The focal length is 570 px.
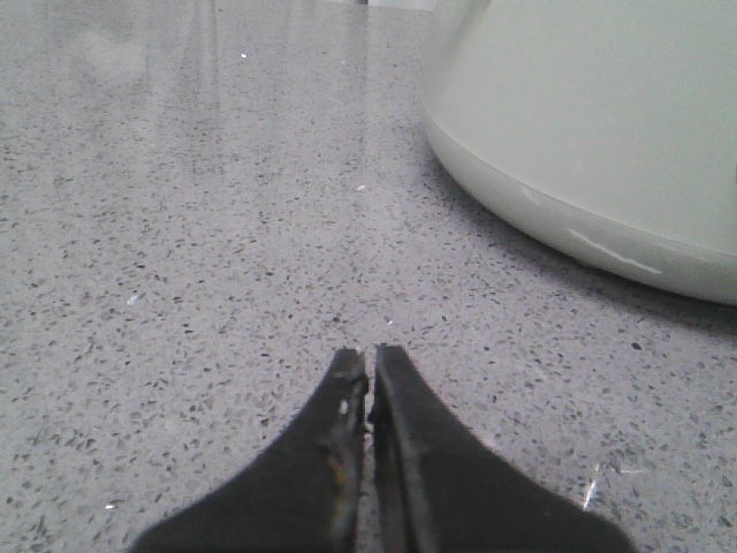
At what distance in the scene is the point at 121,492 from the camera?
0.14 m

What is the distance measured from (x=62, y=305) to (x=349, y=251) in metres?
0.10

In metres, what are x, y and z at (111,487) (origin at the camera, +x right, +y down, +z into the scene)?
(-0.064, 0.058, 0.142)

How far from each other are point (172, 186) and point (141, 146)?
0.05 m

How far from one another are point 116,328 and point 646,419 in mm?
169

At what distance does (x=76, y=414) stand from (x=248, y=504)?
4.70 inches

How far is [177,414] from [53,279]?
0.08 meters

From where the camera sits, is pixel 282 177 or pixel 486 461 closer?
pixel 486 461

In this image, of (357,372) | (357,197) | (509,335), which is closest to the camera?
(357,372)

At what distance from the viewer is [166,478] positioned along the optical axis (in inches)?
5.72

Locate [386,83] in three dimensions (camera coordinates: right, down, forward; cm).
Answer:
(1.2, -12.4, 41.5)

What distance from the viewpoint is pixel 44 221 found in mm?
231

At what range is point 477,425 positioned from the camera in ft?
0.55

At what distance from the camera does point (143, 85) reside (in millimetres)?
363

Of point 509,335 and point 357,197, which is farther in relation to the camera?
point 357,197

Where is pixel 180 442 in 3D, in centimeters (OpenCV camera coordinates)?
(-5.1, 5.1, 15.4)

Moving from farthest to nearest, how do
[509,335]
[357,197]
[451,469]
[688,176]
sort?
[357,197], [509,335], [688,176], [451,469]

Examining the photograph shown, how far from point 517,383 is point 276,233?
0.12 metres

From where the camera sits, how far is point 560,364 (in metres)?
0.19

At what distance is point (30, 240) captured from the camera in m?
0.22

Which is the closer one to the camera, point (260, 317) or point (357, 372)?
point (357, 372)

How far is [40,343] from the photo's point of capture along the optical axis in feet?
0.58

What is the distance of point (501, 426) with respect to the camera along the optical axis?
0.550ft
